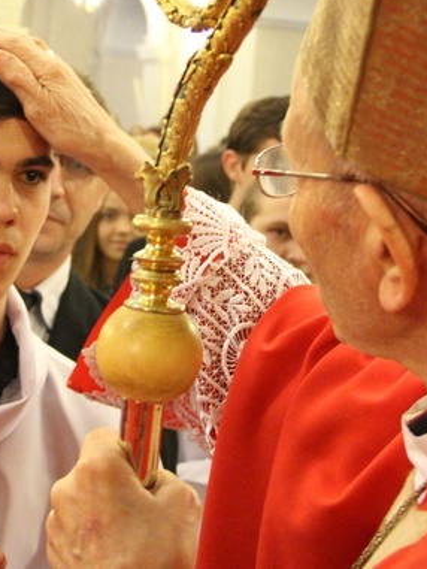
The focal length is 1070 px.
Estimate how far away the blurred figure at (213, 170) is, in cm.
418.6
